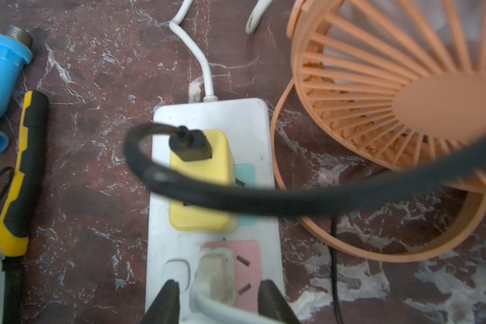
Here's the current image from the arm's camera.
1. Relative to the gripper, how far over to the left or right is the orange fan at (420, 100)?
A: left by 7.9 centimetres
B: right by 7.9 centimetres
B
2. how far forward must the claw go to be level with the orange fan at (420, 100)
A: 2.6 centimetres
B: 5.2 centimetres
A
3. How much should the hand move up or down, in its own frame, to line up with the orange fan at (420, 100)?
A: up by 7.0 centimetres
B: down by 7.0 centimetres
A
